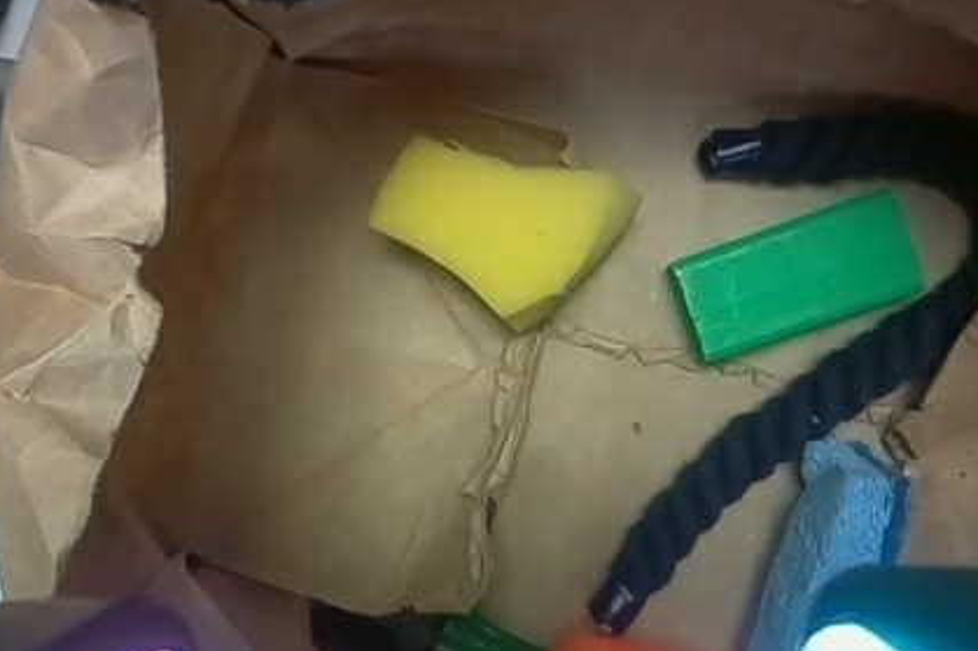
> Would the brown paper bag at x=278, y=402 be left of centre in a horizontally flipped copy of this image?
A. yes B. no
B
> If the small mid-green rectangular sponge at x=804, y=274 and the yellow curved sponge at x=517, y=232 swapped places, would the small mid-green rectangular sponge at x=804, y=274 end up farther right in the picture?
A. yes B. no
B
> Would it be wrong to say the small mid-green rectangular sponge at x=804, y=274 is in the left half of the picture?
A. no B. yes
B
